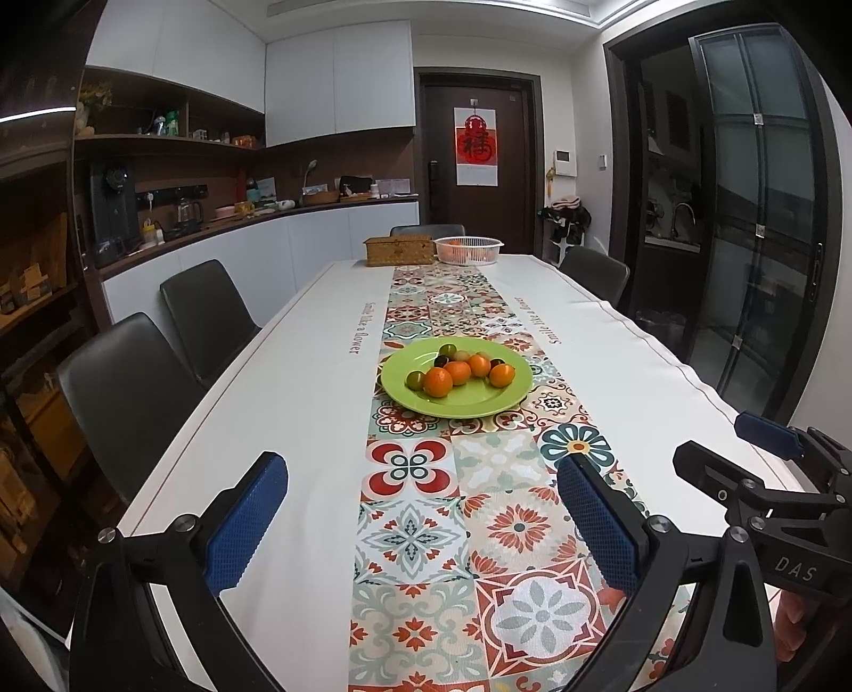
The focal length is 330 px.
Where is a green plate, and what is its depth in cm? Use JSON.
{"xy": [457, 397], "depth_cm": 44.7}
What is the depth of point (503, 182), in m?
2.317
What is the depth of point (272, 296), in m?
1.754
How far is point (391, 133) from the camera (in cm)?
184.9
